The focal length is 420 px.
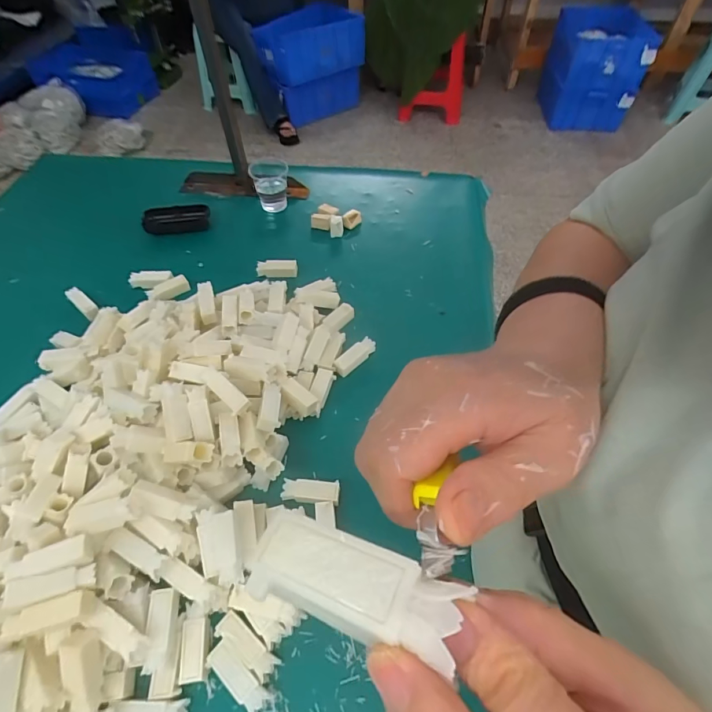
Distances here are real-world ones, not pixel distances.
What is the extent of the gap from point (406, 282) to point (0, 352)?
23.61 inches

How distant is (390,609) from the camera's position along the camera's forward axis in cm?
10.4

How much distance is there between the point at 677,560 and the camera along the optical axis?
0.485 ft

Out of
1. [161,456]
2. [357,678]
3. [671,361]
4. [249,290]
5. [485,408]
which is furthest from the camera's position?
[249,290]

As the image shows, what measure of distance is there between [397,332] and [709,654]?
0.479m

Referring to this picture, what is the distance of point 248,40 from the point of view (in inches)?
76.36

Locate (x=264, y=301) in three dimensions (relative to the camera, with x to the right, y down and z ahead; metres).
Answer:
(-0.134, -0.080, 0.614)

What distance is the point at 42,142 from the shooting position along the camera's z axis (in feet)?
6.292

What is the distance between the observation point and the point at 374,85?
2.318m

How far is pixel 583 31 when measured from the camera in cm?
198.8

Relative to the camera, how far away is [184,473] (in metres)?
0.443

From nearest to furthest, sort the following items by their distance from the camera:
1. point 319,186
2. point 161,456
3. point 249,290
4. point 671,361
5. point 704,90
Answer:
point 671,361 < point 161,456 < point 249,290 < point 319,186 < point 704,90

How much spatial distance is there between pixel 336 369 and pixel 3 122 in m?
2.394

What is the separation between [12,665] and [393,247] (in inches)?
26.29

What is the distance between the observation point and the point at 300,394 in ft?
1.635

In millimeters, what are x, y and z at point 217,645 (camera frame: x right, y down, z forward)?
(-122, 254, 371)

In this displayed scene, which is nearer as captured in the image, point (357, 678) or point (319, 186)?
point (357, 678)

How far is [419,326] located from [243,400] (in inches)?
10.80

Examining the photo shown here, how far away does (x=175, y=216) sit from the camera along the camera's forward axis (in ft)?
2.414

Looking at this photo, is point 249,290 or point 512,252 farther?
point 512,252

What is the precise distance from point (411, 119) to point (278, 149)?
0.701 m

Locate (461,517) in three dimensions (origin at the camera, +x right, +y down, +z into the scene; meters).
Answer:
(0.031, 0.048, 0.124)

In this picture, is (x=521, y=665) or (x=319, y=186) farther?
(x=319, y=186)
